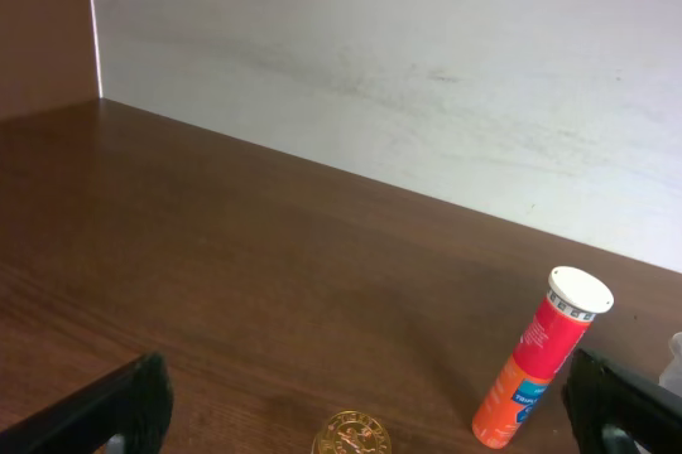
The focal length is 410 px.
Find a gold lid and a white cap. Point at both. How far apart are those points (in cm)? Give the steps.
Gold lid: pixel (352, 434), depth ≈ 26.1 cm
White cap: pixel (580, 289), depth ≈ 21.4 cm
Difference across the image ≈ 15.7 cm
Depth difference = 26.1 - 21.4 = 4.7 cm
Distance = √(difference across the image² + depth difference²) = √(15.7² + 4.7²) = 16.4 cm
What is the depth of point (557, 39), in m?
0.504
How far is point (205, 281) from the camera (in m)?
0.357
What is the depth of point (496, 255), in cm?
51.9
